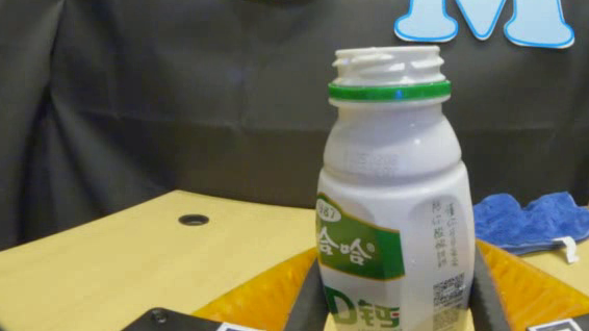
<question>What's the depth to the surface at (299, 6)? Roughly is fine. Spell it out.</question>
<answer>sixty-one centimetres</answer>
<question>Work out how far the surface at (449, 7) is from the surface at (299, 6). Roughly is fine. Spell it out.</question>
<answer>thirty-one centimetres</answer>
<question>Measure the straight-line distance from the surface at (271, 152) to the surface at (184, 297). Roughly is fine. Spell it out.</question>
<answer>thirty-nine centimetres</answer>
<question>Checking: how far is the surface at (255, 164) from my camera right now? Roughly is fine. Spell it out.</question>
<answer>sixty-nine centimetres</answer>
<question>Give me the depth of the surface at (393, 25). Roughly is fine. Spell it out.</question>
<answer>fifty-six centimetres</answer>
<question>Estimate depth: the surface at (271, 152). Roughly is fine. Spell it out.</question>
<answer>sixty-seven centimetres</answer>
